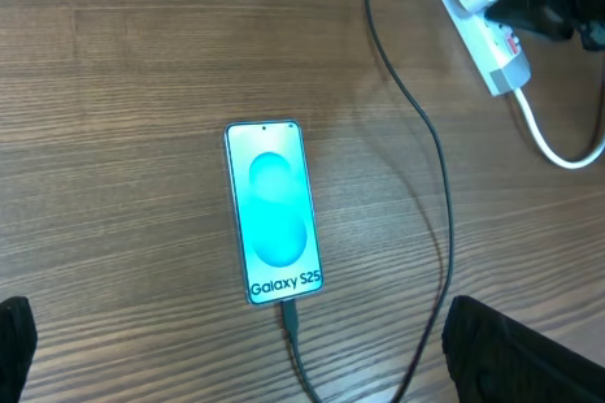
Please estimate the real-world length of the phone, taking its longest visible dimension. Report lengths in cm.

approximately 14.5 centimeters

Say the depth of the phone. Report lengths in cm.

approximately 35.0 centimeters

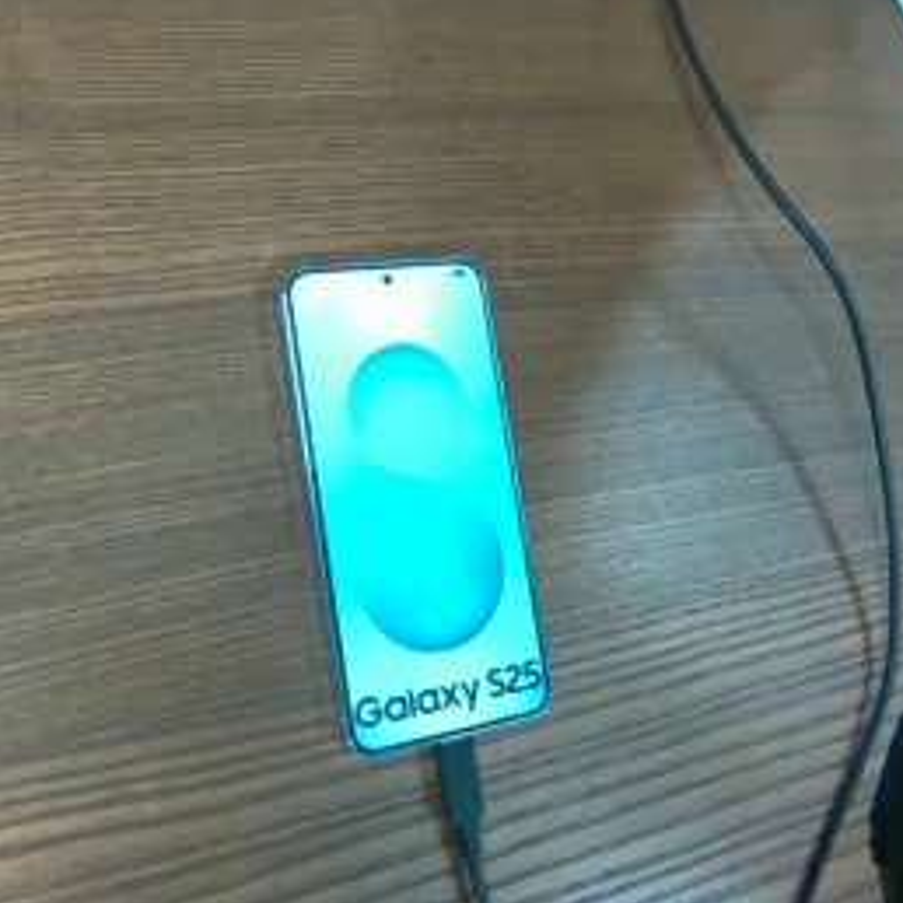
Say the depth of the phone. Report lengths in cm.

approximately 35.1 centimeters

